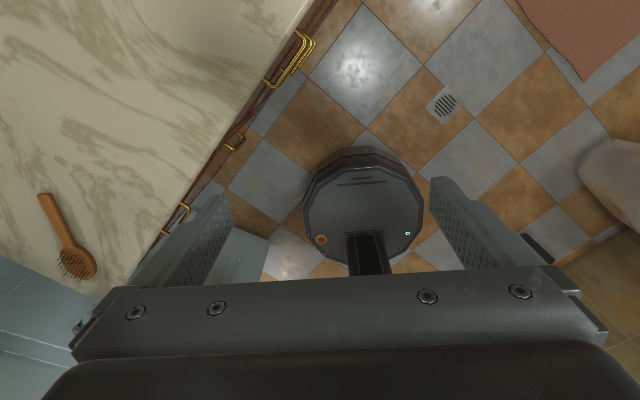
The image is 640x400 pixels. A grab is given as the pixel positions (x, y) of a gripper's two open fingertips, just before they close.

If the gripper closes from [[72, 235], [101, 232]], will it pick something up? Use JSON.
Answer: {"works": false, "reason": "finger_hits_object"}

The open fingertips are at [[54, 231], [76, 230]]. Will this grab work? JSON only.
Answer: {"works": true}

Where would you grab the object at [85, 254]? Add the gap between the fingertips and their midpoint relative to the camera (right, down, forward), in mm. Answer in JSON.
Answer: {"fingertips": [[52, 233], [80, 230]], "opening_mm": 61, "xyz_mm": [-498, 63, 574]}

